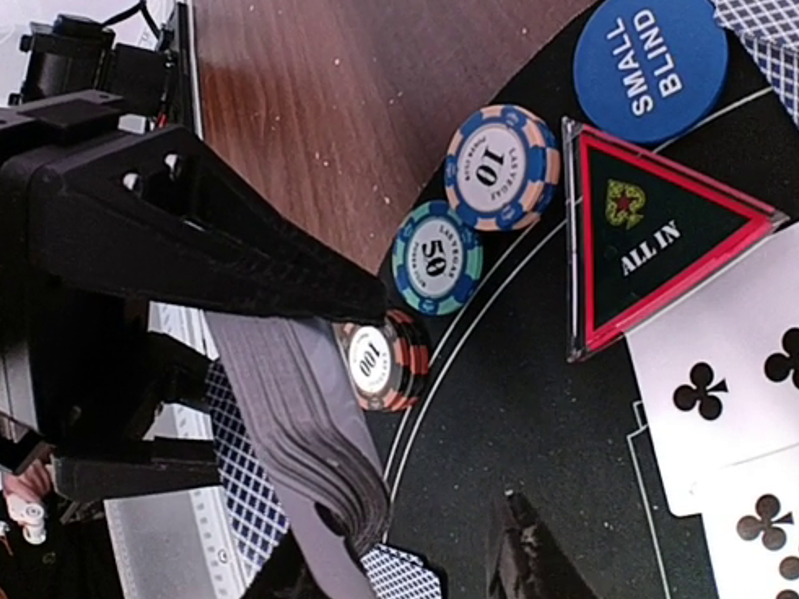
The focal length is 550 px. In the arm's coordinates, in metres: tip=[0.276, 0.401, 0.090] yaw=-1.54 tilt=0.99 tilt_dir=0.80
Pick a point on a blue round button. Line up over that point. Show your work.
Blue round button: at (650, 69)
Spot straight below the gripper: (418, 519)
Offset right in the picture ≈ 0.028 m
Offset up in the picture ≈ 0.103 m
Picture right, in the arm's axes = (cos(yaw), sin(yaw)) = (cos(-1.54), sin(-1.54)) = (0.031, -1.000)
Picture up, in the arm's axes = (-sin(yaw), cos(yaw)) = (1.000, 0.031)
Move = offset right × picture right + offset up × picture up = 0.028 × (0.031, -1.000) + 0.103 × (1.000, 0.031) = (0.104, -0.025) m
New position = tip + move = (0.276, 0.401) + (0.104, -0.025) = (0.380, 0.376) m
Distance to move = √(0.104² + (-0.025)²) = 0.107 m
Lined up already (within 0.02 m)? 0.107 ≥ 0.02, so no
